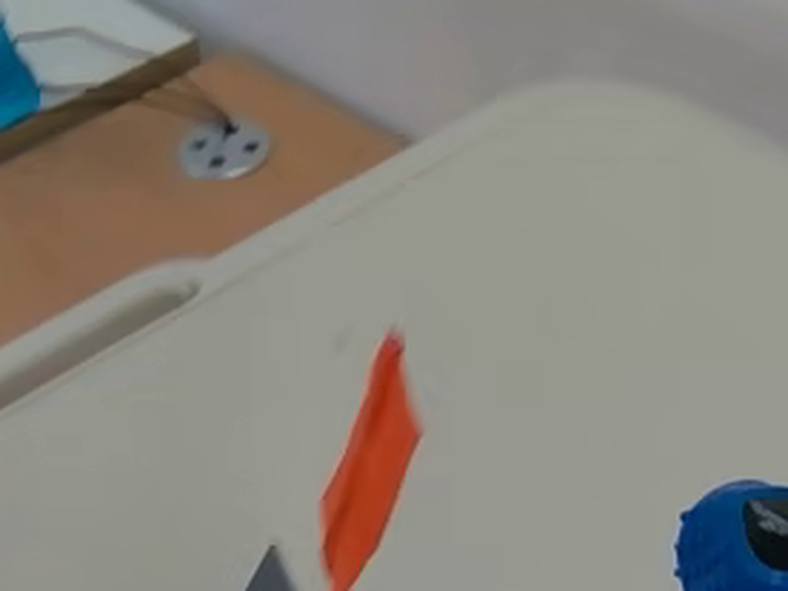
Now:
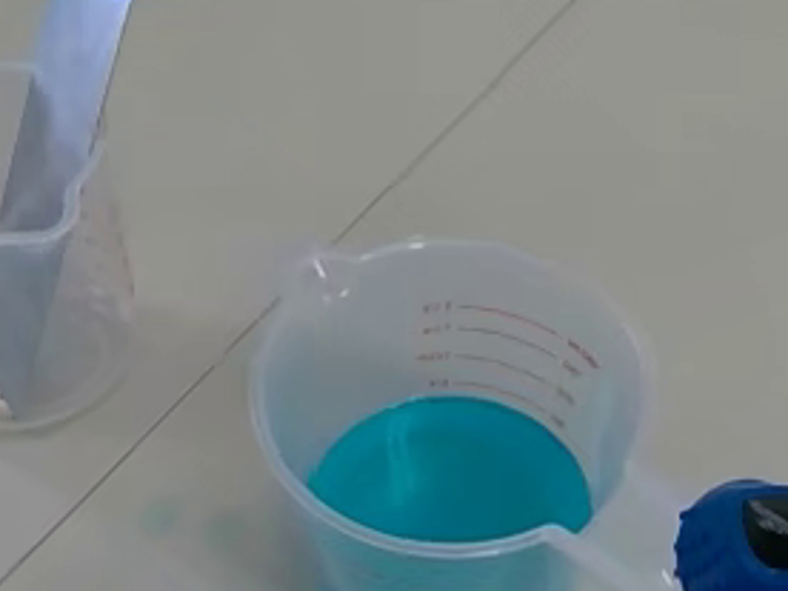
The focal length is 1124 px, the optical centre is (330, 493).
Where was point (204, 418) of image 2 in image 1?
out of view
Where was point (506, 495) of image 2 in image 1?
out of view
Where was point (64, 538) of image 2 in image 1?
out of view
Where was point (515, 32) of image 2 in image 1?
out of view
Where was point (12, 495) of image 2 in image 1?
out of view
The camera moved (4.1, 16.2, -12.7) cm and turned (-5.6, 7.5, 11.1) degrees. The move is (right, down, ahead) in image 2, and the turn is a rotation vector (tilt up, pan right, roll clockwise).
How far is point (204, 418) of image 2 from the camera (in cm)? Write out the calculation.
Match in image 1: out of view, so can't triangulate
Estimated depth ≈ 37.7 cm
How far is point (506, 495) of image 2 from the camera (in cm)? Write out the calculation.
Match in image 1: out of view, so can't triangulate
Estimated depth ≈ 32.5 cm
